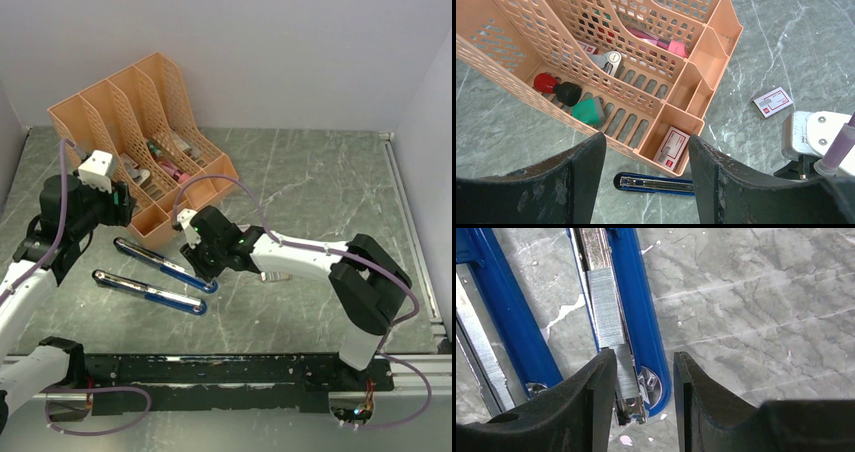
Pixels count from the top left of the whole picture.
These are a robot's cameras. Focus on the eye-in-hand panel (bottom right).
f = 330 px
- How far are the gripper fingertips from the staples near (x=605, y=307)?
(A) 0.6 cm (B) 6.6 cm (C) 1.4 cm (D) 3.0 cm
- D
